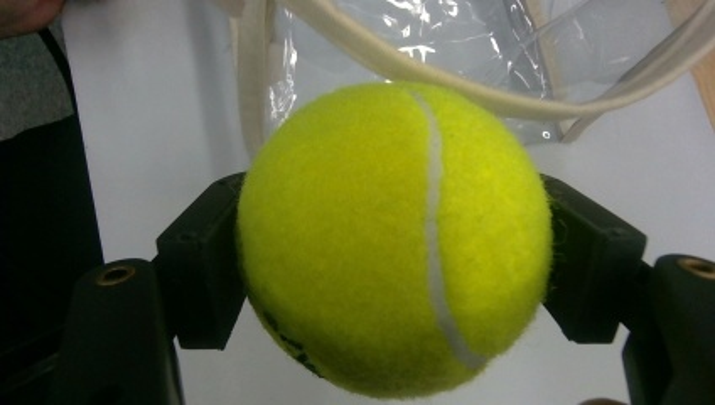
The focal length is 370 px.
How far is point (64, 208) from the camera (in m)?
0.383
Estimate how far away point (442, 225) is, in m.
0.062
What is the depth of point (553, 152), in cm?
29.5
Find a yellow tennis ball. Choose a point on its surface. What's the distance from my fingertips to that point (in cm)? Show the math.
Where the fingertips would meet: at (385, 223), depth ≈ 11.2 cm
Yellow tennis ball: at (397, 237), depth ≈ 6.2 cm
Forward = object depth - fingertip depth = 6.2 - 11.2 = -5.0 cm
Right of the fingertips ≈ -0.2 cm
Down from the fingertips ≈ -0.1 cm
Total distance = √(forward² + right² + down²) = √((-5.0)² + (-0.2)² + (-0.1)²) = 5.0 cm
